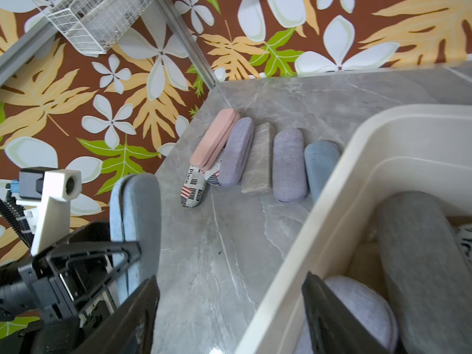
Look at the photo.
the grey case at 421,263 forward offset from fingertips along the gripper's pointing direction: 2.5in
lateral correction for the newspaper-print case at 196,187: Left
the grey case at 421,263 lateral offset from jaws: 6.8in right
forward reach from the jaw tips to the newspaper-print case at 196,187: 14.4in
the stone-grey case at 258,159 left/right of gripper: Right
the stone-grey case at 258,159 along-axis distance ahead of gripper: 13.1in
